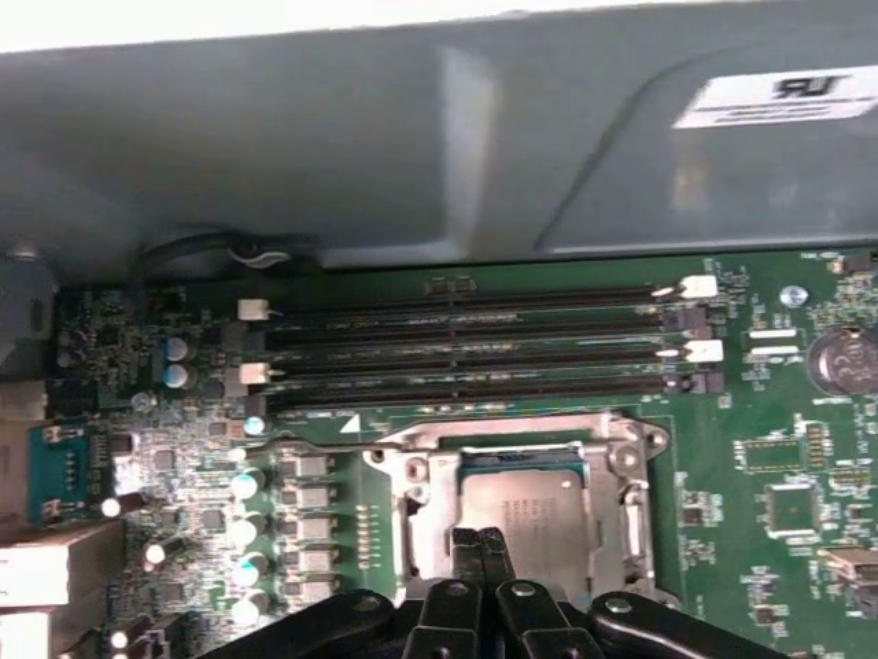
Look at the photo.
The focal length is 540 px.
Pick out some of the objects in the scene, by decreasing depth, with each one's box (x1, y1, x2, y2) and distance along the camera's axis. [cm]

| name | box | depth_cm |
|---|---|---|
| cylindrical capacitor | [130, 391, 156, 413] | 18.8 |
| black RAM slot | [272, 346, 661, 383] | 18.5 |
| black RAM slot | [266, 373, 717, 416] | 18.5 |
| black RAM slot | [280, 287, 657, 321] | 18.5 |
| black RAM slot | [265, 316, 675, 351] | 18.4 |
| cylindrical capacitor | [165, 336, 189, 362] | 18.3 |
| cylindrical capacitor | [162, 364, 195, 389] | 18.2 |
| cylindrical capacitor | [230, 468, 265, 501] | 17.9 |
| cylindrical capacitor | [232, 590, 270, 626] | 17.8 |
| cylindrical capacitor | [230, 512, 266, 548] | 17.8 |
| cylindrical capacitor | [232, 552, 269, 588] | 17.7 |
| green motherboard | [30, 248, 878, 659] | 17.7 |
| metal CPU socket bracket | [362, 412, 671, 605] | 17.6 |
| cylindrical capacitor | [102, 492, 148, 518] | 17.5 |
| cylindrical capacitor | [144, 535, 185, 566] | 17.4 |
| cylindrical capacitor | [110, 614, 154, 649] | 17.4 |
| black cable | [128, 232, 317, 320] | 16.8 |

